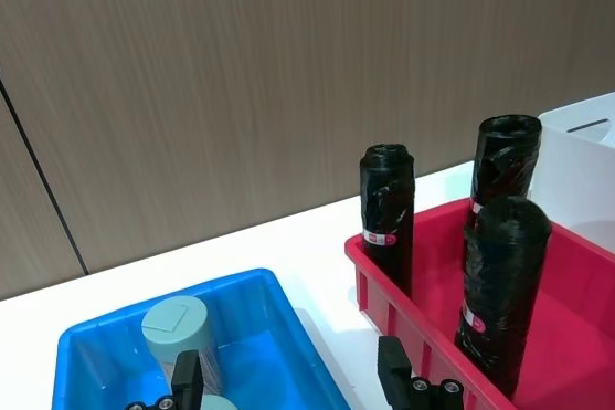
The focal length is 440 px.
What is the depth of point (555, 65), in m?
0.62
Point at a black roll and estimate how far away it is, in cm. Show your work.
Pixel: (388, 163)
Edges: (362, 219), (413, 219)
Span in pixels = 413 − 362 = 51 px
Real span ≈ 4.0 cm
Distance = focal length × real span / span in pixels = 440 × 4.0 / 51 = 34.5 cm
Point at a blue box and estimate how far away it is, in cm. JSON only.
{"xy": [281, 386], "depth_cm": 34.7}
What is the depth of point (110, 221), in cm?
50.0
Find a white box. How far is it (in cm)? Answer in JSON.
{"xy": [576, 181], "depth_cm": 43.4}
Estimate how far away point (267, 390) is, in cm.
34.6
